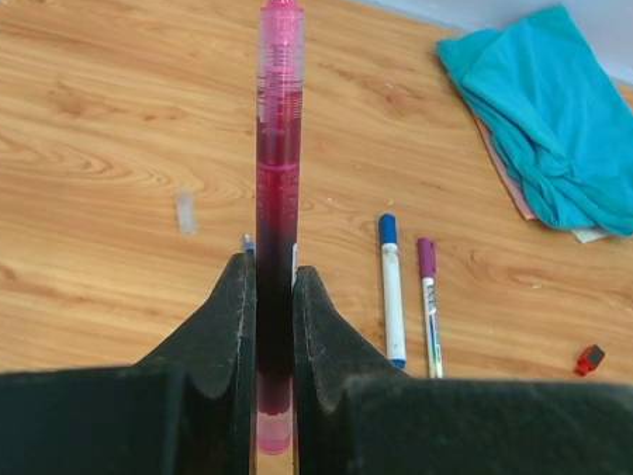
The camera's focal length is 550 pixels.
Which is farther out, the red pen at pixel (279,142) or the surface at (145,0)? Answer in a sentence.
The surface at (145,0), it's more distant.
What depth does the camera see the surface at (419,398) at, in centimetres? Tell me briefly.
Approximately 3.5 cm.
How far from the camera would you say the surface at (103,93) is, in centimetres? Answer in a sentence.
That's 50.3 cm.
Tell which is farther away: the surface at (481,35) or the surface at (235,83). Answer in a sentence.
The surface at (481,35), it's more distant.
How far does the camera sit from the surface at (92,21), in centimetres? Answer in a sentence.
The surface at (92,21) sits about 53.9 cm away.
